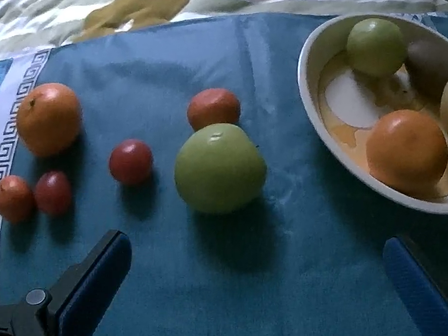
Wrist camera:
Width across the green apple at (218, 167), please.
2.1 inches.

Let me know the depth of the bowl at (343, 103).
9.3 inches.

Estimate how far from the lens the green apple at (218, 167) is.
6.4 inches.

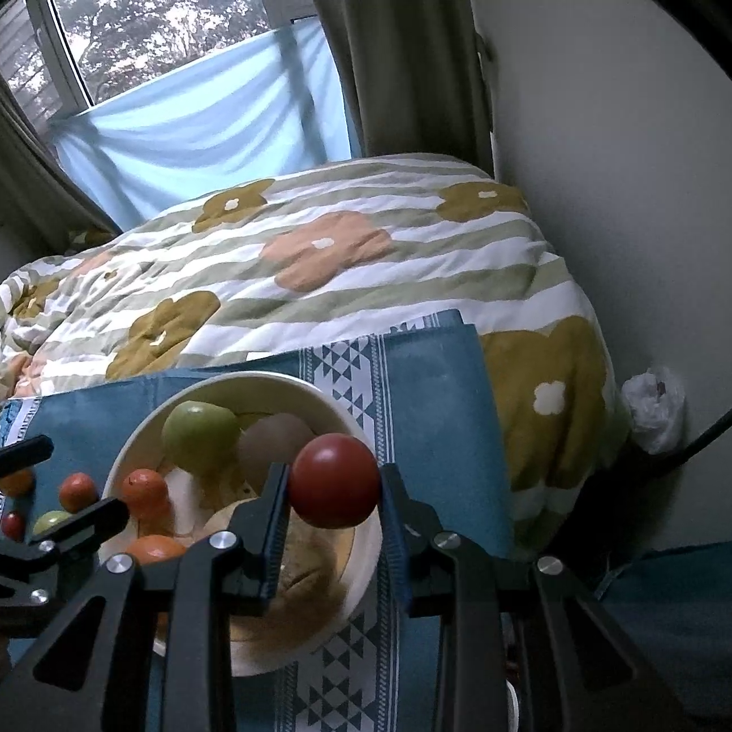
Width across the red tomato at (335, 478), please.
1.2 inches.

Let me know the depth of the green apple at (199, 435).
8.0 inches.

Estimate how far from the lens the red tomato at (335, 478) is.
4.1 inches.

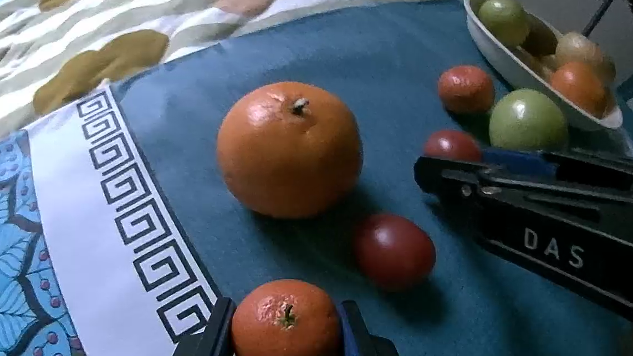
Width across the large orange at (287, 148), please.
2.3 inches.

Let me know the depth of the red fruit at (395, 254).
5.0 inches.

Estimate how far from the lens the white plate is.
8.1 inches.

